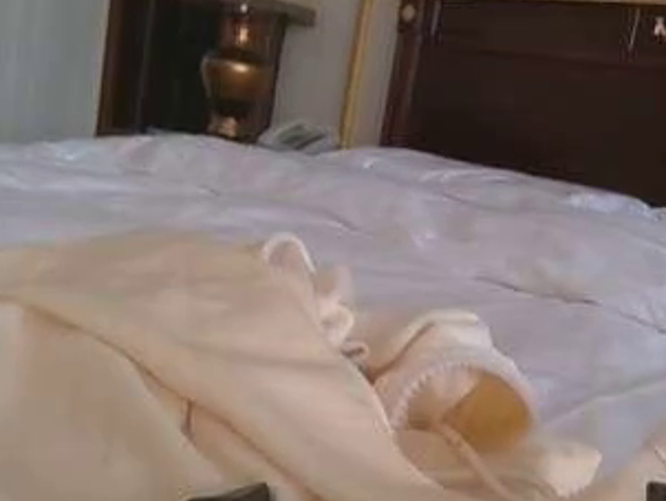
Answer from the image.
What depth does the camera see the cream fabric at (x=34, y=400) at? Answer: It's about 260 mm away.
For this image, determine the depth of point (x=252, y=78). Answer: I'd say 2700 mm.
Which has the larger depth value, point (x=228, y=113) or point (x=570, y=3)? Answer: Point (x=228, y=113) is further away.
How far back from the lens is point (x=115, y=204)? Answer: 1005 mm from the camera.
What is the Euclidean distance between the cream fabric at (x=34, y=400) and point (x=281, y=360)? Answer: About 72 mm, straight-line.
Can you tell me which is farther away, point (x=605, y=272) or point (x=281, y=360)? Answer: Point (x=605, y=272), by depth.
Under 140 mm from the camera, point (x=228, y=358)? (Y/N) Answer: N
